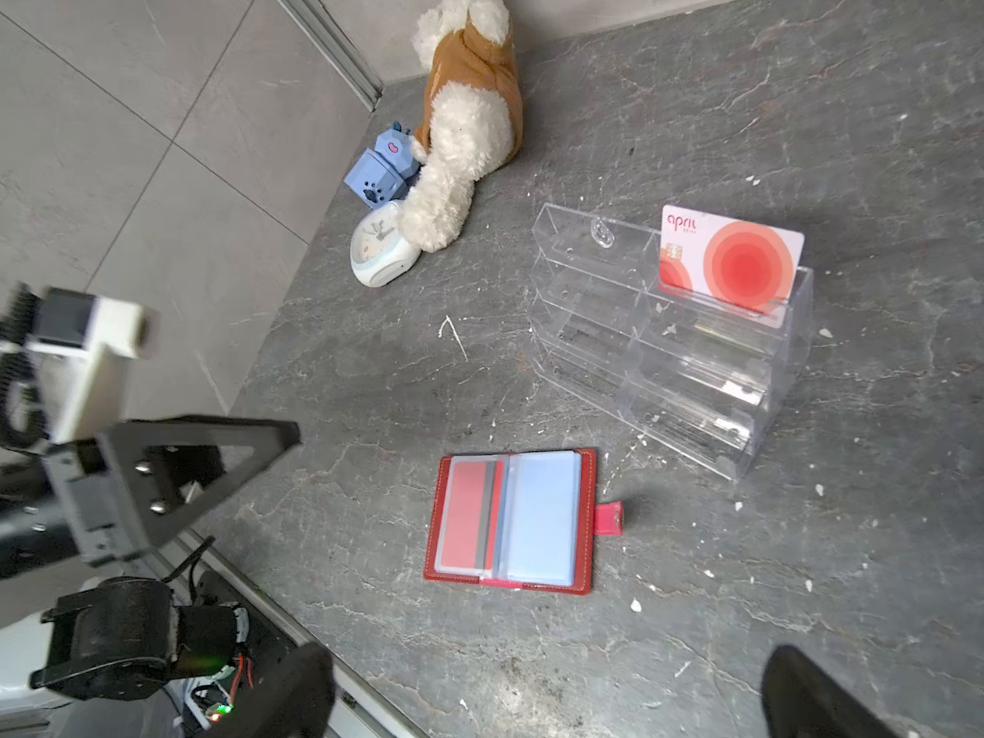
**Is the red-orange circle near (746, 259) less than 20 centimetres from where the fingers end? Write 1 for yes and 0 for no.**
0

